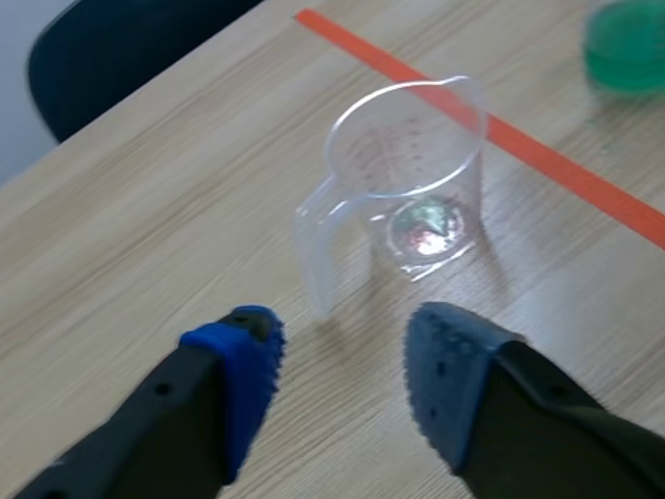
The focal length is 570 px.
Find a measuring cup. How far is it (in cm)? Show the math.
Position in the image: (404, 148)
Opposite edges: (354, 103), (426, 273)
Size in the image = √((426 − 354)² + (273 − 103)²) = 185 px
Actual size ≈ 11.8 cm
Distance from the camera = focal length × actual size / size in the image = 570 × 11.8 / 185 = 36.4 cm
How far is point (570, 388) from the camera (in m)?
0.10
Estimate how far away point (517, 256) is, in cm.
35.6
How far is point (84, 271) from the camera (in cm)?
48.8
